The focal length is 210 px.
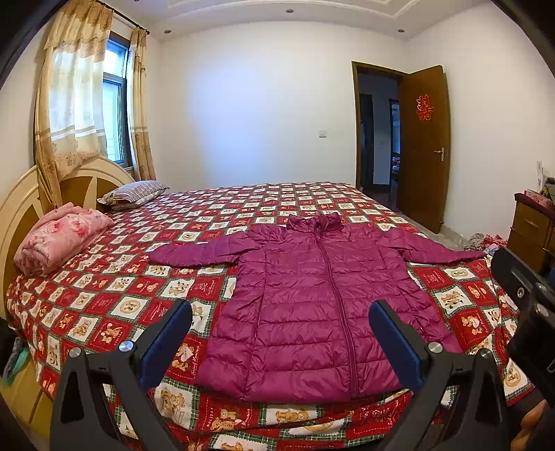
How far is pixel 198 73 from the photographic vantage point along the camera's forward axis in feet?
6.070

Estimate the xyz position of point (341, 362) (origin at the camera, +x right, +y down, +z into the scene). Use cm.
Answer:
(9.6, 19.3, 28.4)

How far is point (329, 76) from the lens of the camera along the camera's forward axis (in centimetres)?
199.4

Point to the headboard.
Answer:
[21, 205]

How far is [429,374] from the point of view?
51 millimetres

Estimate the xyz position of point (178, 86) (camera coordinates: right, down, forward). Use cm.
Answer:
(-123.7, -185.6, 187.9)

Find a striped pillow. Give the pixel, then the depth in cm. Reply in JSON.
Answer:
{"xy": [135, 193], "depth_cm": 134.2}

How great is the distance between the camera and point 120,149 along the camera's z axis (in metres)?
1.615

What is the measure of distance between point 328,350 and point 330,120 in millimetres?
2574

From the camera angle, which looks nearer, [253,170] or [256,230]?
[256,230]

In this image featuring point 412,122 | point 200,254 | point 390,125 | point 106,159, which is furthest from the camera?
point 390,125

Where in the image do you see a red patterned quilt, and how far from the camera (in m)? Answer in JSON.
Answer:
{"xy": [114, 295], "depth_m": 0.426}

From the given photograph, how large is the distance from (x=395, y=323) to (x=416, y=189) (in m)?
2.959

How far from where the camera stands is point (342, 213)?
942mm

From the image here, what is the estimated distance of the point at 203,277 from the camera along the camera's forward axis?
1.734 ft

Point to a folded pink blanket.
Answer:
[59, 239]

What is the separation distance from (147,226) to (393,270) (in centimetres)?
105.6

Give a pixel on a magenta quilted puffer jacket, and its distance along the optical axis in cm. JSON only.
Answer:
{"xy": [312, 298], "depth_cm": 41.8}

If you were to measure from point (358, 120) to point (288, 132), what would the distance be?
35.87 inches

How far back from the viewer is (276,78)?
199.6 cm

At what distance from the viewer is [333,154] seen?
95.30 inches

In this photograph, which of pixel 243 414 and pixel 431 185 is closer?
pixel 243 414
